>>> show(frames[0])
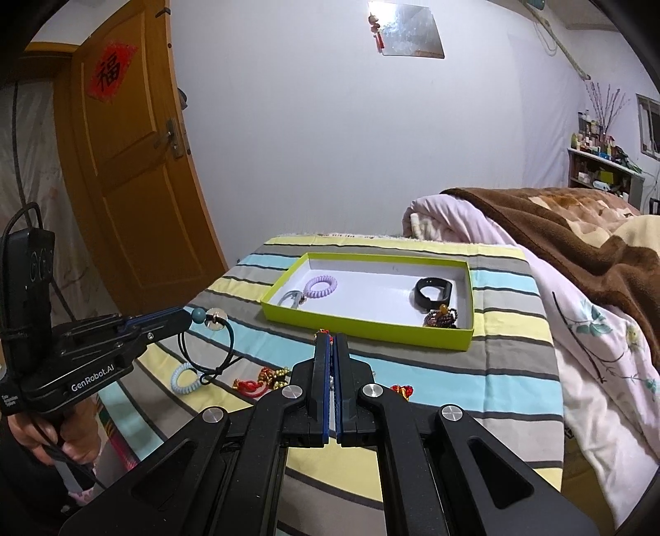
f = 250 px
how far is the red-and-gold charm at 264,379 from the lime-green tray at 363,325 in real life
13.0 centimetres
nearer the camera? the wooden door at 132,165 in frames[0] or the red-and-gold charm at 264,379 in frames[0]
the red-and-gold charm
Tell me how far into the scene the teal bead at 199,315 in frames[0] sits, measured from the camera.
18.5 centimetres
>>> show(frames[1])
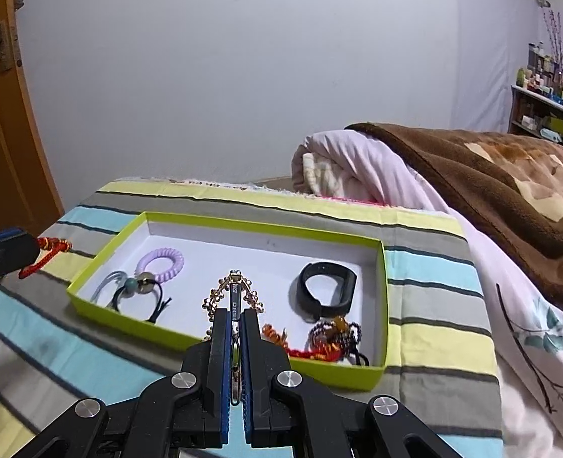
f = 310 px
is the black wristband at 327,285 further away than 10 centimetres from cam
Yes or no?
yes
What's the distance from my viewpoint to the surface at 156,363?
21.6 centimetres
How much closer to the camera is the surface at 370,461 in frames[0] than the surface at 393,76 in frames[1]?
115.3 centimetres
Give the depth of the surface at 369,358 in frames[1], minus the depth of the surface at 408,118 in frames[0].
-91.9 centimetres
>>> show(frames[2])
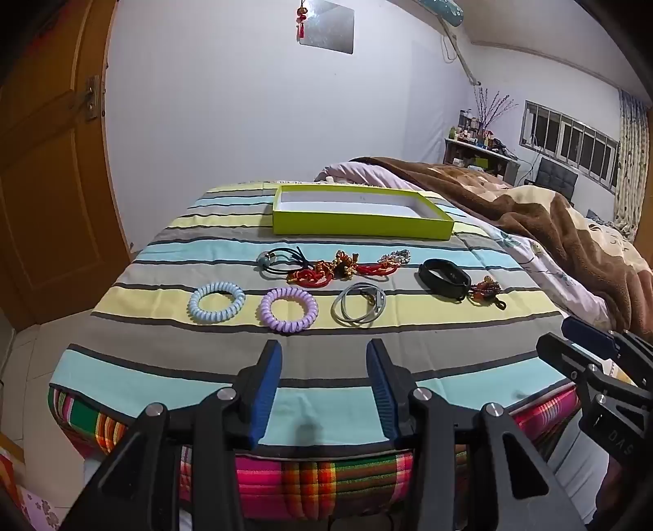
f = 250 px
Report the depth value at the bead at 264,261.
27.1 centimetres
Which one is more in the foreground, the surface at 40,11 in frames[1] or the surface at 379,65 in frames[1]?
the surface at 40,11 in frames[1]
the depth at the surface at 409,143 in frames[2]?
180.2 centimetres
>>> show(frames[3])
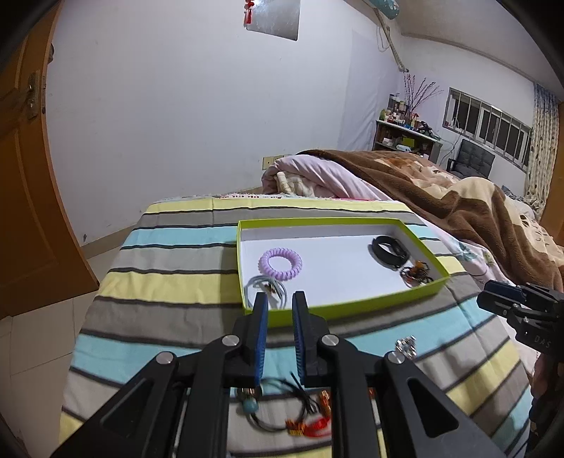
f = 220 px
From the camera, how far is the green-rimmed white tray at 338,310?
20.0 centimetres
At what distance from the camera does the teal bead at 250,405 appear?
13.4 centimetres
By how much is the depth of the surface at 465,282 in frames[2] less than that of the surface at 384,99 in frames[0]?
83.0 centimetres
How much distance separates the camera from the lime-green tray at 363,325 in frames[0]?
28.6 centimetres
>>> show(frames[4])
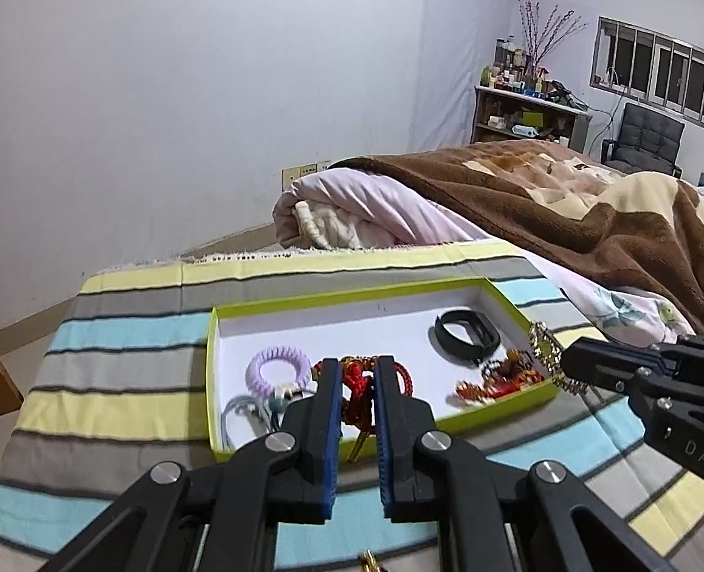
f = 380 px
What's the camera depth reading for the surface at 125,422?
23.6 centimetres
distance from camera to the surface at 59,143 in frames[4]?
78.9 centimetres
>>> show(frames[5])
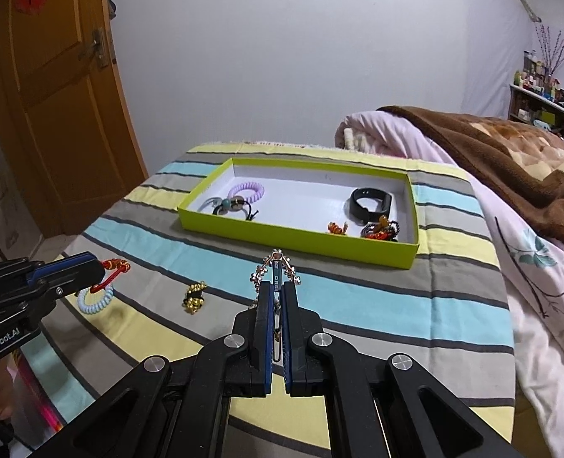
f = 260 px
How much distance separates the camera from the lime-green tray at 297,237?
25.7 centimetres
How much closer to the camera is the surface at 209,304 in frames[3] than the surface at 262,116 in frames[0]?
88.1 centimetres
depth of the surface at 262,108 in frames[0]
107.5 centimetres
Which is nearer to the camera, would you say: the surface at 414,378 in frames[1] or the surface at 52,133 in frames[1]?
the surface at 414,378 in frames[1]
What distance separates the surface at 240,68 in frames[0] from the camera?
93.5 centimetres
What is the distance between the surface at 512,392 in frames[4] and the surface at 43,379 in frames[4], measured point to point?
41.2 centimetres
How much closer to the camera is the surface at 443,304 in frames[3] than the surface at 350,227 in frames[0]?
123.2 centimetres
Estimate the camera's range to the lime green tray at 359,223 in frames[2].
33.6 centimetres
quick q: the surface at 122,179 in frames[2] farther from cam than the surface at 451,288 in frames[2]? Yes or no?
yes
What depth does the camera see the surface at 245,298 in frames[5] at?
23.1 centimetres
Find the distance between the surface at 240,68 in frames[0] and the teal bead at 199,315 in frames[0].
139.4 centimetres
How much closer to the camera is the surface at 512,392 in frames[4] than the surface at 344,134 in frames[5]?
44.5 centimetres
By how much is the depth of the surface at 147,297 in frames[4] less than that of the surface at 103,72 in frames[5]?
32.5 centimetres
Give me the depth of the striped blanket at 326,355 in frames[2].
18.2 centimetres
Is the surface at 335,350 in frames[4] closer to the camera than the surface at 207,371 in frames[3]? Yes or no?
no
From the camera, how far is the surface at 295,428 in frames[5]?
13.7 centimetres
